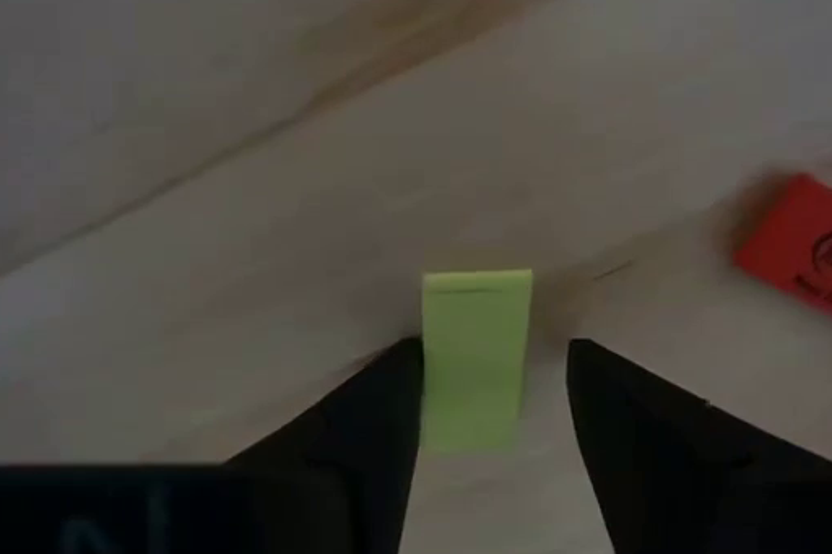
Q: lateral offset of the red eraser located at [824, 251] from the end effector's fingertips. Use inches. right by 2.6
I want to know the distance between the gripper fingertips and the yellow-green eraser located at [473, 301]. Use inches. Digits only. 0.6
